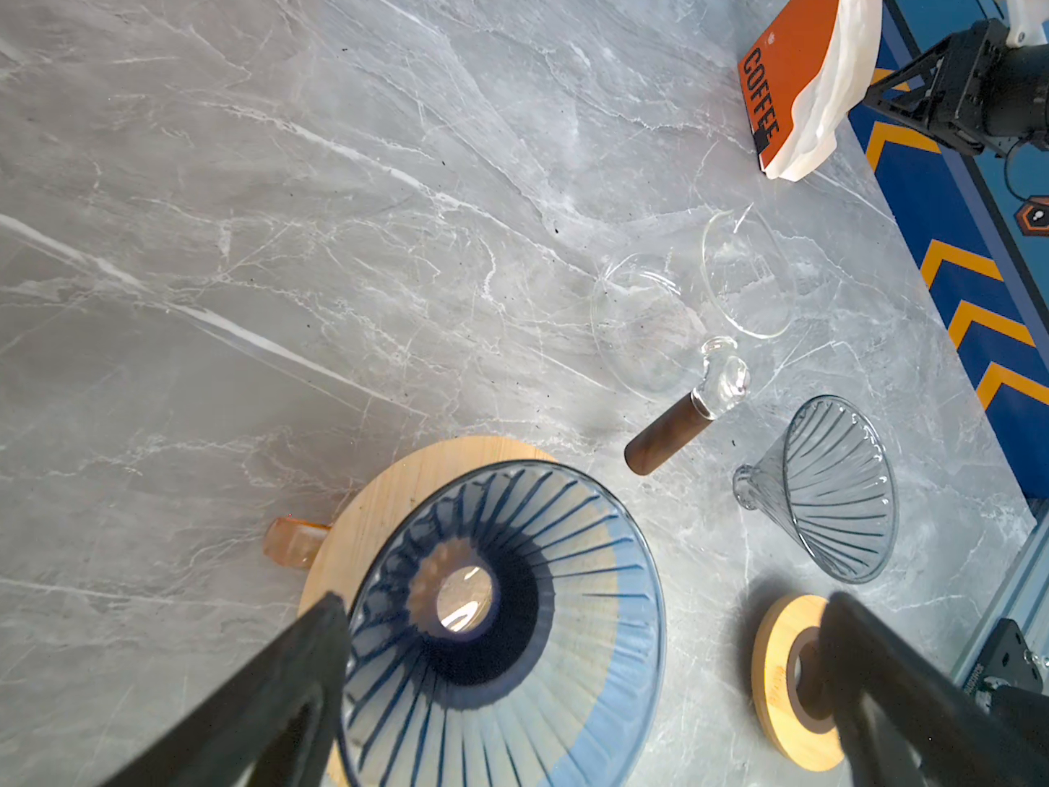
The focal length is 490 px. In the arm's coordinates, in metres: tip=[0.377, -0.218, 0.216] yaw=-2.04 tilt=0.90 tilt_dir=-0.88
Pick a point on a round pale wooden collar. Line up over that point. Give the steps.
Round pale wooden collar: at (439, 463)
Spot straight below the gripper: (452, 578)
Offset right in the picture ≈ -0.010 m
Offset up in the picture ≈ 0.039 m
Picture right, in the arm's axes = (cos(yaw), sin(yaw)) = (cos(-2.04), sin(-2.04)) = (-0.452, -0.892)
Picture up, in the arm's axes = (-sin(yaw), cos(yaw)) = (0.892, -0.452)
Move = offset right × picture right + offset up × picture up = -0.010 × (-0.452, -0.892) + 0.039 × (0.892, -0.452) = (0.039, -0.009) m
Target = tip + move = (0.377, -0.218) + (0.039, -0.009) = (0.416, -0.227) m
Length of the move = √(0.039² + (-0.009)²) = 0.040 m
Lined up before the move (within 0.02 m)? 0.040 ≥ 0.02, so no
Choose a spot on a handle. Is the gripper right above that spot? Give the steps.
Handle: at (665, 436)
Spot straight below the gripper: (452, 578)
Offset right in the picture ≈ 0.125 m
Offset up in the picture ≈ 0.063 m
Picture right, in the arm's axes = (cos(yaw), sin(yaw)) = (cos(-2.04), sin(-2.04)) = (-0.452, -0.892)
Picture up, in the arm's axes = (-sin(yaw), cos(yaw)) = (0.892, -0.452)
Move = offset right × picture right + offset up × picture up = 0.125 × (-0.452, -0.892) + 0.063 × (0.892, -0.452) = (0.000, -0.140) m
Target = tip + move = (0.377, -0.218) + (0.000, -0.140) = (0.377, -0.358) m
Length of the move = √(0.000² + (-0.140)²) = 0.140 m
Lined up (within 0.02 m)? 0.140 ≥ 0.02, so no
